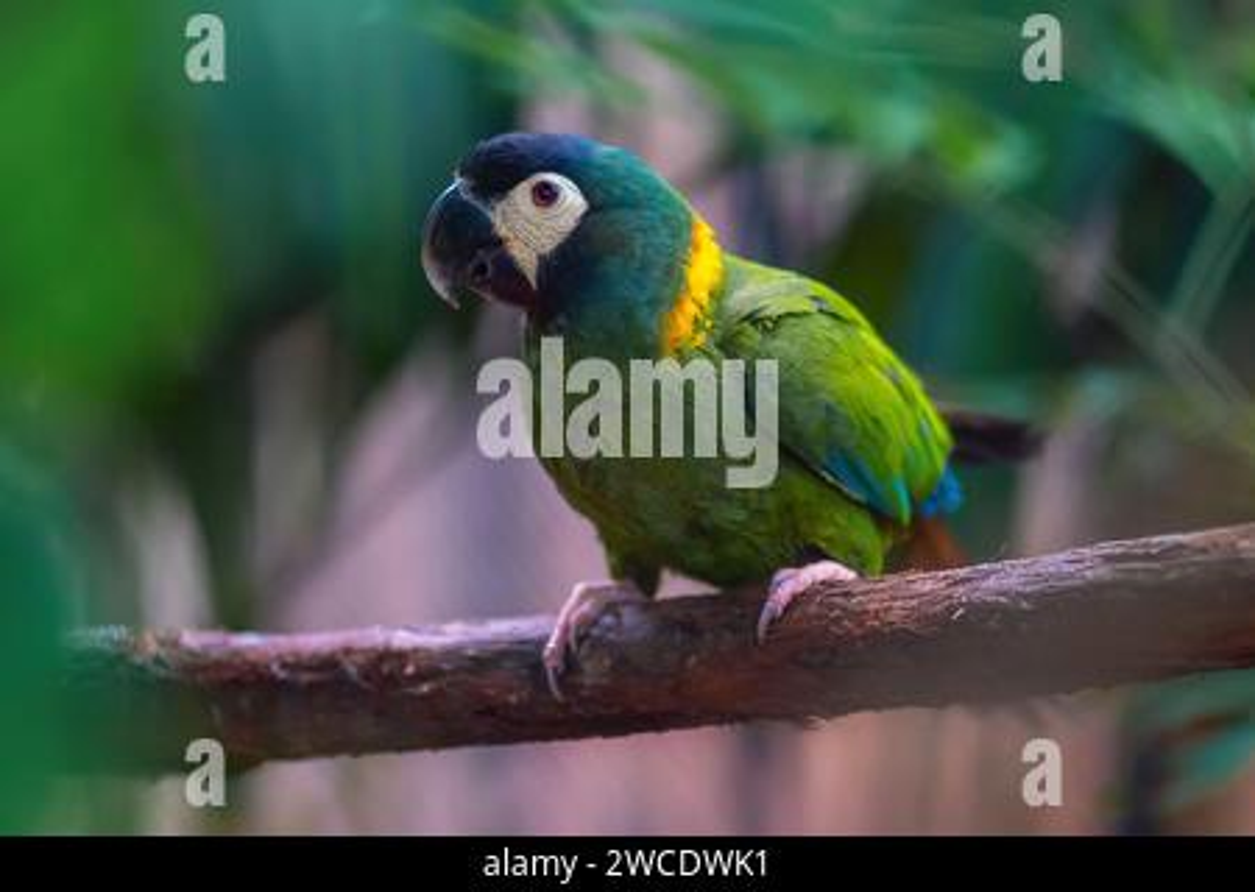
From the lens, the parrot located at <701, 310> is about 672 mm away.
